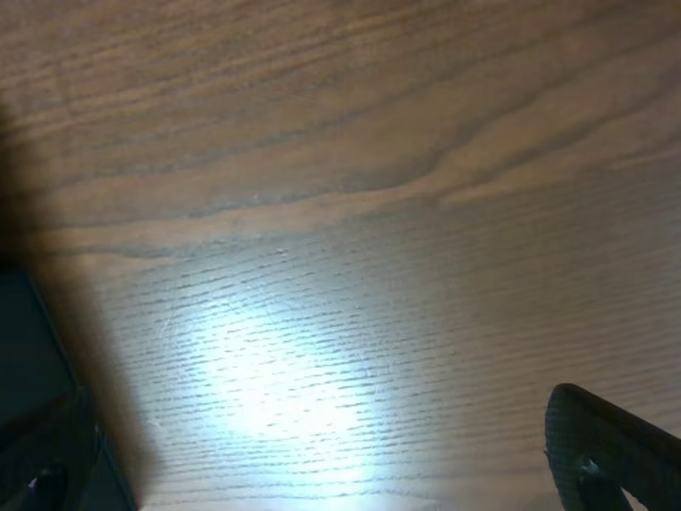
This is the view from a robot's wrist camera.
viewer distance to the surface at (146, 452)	11.1 in.
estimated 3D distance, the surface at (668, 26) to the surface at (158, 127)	9.0 in.
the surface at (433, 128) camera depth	8.5 in.
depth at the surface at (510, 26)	7.9 in.
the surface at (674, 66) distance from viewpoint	8.0 in.
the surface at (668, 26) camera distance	7.8 in.
